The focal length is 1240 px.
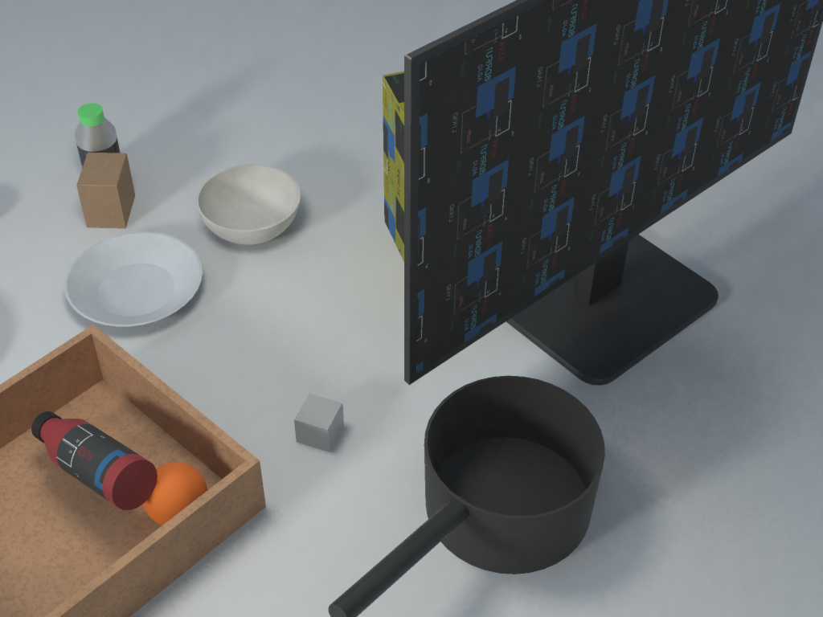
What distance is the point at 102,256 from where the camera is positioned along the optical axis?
1.46 metres

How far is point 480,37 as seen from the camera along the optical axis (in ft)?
3.23

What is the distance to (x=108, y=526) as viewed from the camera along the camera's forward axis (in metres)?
1.21

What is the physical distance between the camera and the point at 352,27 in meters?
1.82

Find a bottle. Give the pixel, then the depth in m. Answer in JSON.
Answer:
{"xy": [96, 459], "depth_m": 1.150}

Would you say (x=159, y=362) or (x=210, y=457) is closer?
(x=210, y=457)

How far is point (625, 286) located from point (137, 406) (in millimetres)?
568

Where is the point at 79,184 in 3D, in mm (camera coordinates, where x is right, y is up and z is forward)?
(-393, 147, 1466)

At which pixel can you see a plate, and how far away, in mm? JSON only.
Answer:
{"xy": [133, 279], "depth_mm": 1446}

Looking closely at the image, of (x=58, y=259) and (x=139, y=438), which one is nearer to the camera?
(x=139, y=438)

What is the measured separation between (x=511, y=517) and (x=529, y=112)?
361 millimetres

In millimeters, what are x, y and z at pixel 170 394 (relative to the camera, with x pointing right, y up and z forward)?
(-240, -85, 1231)

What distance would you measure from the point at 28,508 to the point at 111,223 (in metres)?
0.42

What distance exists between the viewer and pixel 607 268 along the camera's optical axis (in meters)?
1.39

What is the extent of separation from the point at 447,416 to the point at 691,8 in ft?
1.50

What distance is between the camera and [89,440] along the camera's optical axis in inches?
46.07

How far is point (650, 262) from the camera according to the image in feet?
4.80

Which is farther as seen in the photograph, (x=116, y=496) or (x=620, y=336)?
(x=620, y=336)

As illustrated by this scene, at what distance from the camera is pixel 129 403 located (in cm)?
131.5
